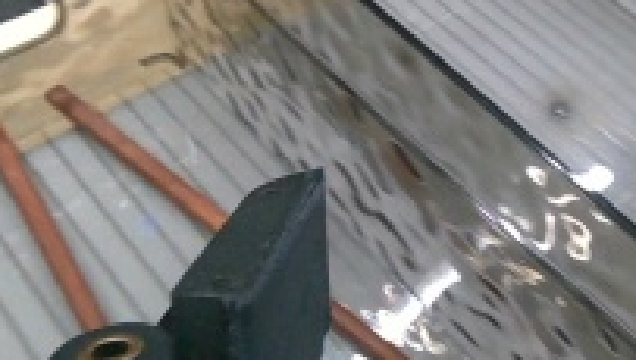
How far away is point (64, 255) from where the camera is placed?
0.24 m

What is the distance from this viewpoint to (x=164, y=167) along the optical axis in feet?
0.85

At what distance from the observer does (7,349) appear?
0.750 ft

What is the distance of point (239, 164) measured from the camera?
263 mm

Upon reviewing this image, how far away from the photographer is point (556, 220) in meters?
0.18

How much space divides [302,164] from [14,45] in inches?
4.29

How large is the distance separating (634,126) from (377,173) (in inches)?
5.15

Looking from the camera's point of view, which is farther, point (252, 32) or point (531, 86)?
point (531, 86)

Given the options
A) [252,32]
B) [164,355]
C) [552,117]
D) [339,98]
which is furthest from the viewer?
[552,117]

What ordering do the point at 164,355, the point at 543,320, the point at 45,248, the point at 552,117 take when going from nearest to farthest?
1. the point at 164,355
2. the point at 543,320
3. the point at 45,248
4. the point at 552,117

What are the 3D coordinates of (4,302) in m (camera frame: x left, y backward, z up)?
(0.097, -0.238, -0.039)

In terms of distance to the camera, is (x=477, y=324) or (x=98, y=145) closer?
(x=477, y=324)

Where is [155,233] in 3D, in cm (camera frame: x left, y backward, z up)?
(5.4, -24.8, -1.8)

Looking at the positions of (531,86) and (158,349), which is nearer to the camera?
(158,349)

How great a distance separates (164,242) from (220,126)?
2.08 inches

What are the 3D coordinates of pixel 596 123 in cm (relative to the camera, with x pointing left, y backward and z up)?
(-11.4, -26.4, 2.3)

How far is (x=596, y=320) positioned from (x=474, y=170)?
0.223ft

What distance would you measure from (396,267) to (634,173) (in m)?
0.10

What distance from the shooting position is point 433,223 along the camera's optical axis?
185mm

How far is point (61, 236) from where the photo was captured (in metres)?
0.25

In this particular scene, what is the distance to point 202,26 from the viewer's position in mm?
254

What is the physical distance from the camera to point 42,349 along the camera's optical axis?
0.23 meters

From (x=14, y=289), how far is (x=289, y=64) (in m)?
0.12
